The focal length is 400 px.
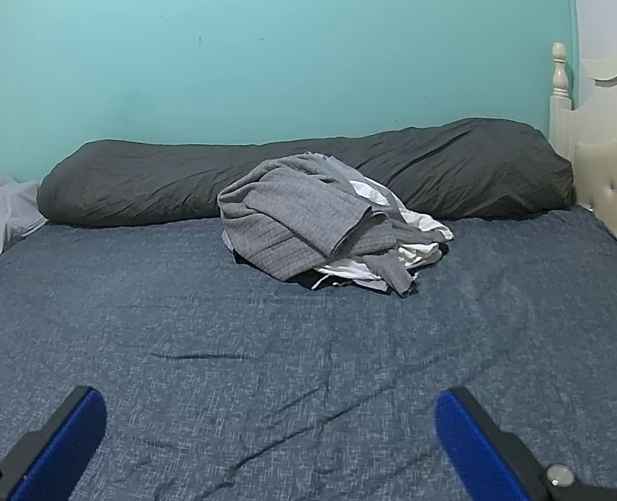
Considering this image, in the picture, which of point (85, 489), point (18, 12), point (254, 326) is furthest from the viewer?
point (18, 12)

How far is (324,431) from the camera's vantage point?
516 mm

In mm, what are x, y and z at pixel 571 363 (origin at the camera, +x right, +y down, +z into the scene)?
(468, 186, 562)

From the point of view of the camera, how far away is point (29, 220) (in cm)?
118.3

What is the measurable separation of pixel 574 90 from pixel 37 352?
5.475 ft

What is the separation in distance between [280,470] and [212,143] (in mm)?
1089

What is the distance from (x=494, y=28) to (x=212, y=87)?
0.950 metres

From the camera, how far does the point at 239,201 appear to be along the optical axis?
3.300 ft

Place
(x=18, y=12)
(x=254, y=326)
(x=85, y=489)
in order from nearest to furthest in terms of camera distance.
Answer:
(x=85, y=489) < (x=254, y=326) < (x=18, y=12)

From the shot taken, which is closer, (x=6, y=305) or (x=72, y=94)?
(x=6, y=305)

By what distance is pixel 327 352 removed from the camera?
0.664m

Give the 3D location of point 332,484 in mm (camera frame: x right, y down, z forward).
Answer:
(36, 293, 437)

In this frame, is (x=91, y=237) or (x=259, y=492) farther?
(x=91, y=237)

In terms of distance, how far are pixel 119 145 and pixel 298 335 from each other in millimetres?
956

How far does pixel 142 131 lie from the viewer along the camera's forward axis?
124.3 centimetres

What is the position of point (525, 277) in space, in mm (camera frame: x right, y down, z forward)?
(507, 54, 823)

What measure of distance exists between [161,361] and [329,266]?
0.398 metres

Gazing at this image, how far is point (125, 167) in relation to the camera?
1167mm

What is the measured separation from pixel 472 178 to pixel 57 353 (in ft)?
3.665

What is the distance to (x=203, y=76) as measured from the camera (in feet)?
3.824

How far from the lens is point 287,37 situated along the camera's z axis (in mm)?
1109

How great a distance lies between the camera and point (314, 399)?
1.868 feet

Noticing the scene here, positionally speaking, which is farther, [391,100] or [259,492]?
[391,100]
